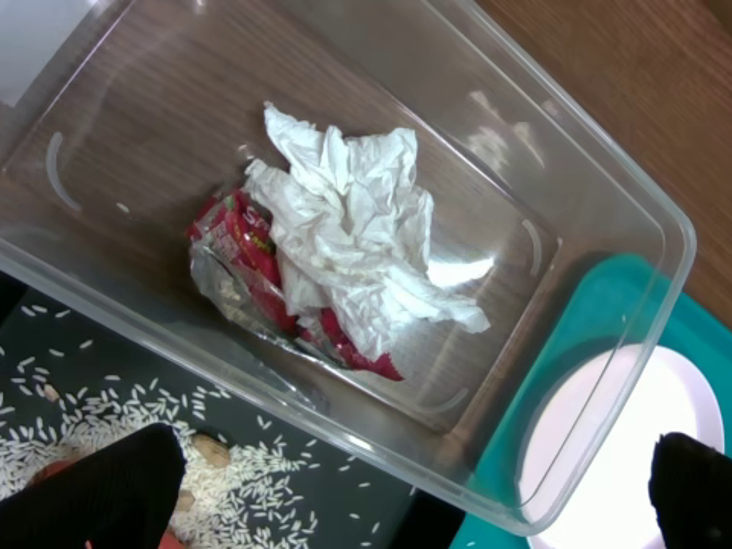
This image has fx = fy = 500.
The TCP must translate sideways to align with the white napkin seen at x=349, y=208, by 1.4in to the left.
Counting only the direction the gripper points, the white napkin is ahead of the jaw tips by 7.3in.
